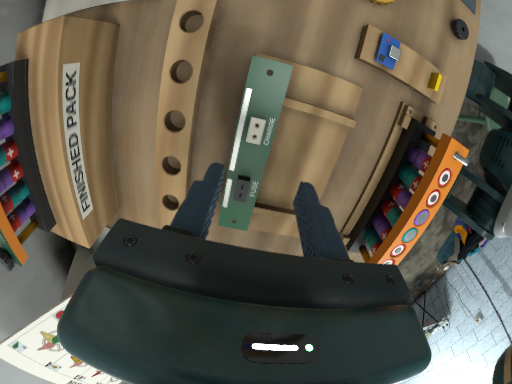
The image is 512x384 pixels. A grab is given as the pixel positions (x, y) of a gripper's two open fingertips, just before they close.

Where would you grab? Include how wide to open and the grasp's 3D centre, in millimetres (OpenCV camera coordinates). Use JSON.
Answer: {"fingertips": [[451, 10], [461, 48]], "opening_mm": 48, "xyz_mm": [232, -188, 108]}

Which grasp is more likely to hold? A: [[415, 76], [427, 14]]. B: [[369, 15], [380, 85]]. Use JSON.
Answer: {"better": "B", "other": "finger_hits_object"}

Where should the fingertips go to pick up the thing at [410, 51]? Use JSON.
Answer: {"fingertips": [[398, 92], [412, 42]]}

